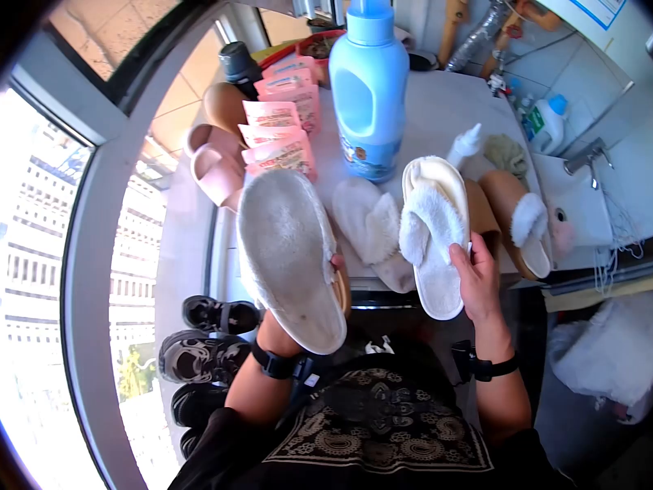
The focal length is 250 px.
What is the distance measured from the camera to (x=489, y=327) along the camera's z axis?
0.890ft

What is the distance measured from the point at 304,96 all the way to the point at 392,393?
51.5 cm

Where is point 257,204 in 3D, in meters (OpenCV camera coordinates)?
(-0.081, -0.048, 0.283)

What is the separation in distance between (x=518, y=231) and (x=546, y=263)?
0.416 ft

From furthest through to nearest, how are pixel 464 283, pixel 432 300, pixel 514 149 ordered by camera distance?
1. pixel 514 149
2. pixel 432 300
3. pixel 464 283

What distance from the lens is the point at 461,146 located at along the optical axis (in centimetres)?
36.9

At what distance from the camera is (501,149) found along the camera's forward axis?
449mm

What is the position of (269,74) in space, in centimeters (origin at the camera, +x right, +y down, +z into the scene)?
(-12.1, -34.2, 41.0)

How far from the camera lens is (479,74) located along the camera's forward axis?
1.771ft

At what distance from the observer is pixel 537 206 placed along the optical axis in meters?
0.337

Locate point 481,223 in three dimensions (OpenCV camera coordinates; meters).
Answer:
(0.258, -0.038, 0.359)

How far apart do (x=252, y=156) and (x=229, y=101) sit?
0.321m

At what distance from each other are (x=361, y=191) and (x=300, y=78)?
26.4 cm

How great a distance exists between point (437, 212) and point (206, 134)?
0.533m

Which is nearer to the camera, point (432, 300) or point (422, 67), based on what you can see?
point (432, 300)

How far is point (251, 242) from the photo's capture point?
0.881ft

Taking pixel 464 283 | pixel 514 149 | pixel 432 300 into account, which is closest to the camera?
pixel 464 283

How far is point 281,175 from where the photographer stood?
0.963 ft

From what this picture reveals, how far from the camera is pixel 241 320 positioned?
52.5cm

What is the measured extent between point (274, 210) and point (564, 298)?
1.481 m

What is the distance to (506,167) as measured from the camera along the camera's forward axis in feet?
1.433

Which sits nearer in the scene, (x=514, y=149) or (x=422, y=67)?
(x=514, y=149)

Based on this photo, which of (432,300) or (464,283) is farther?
(432,300)
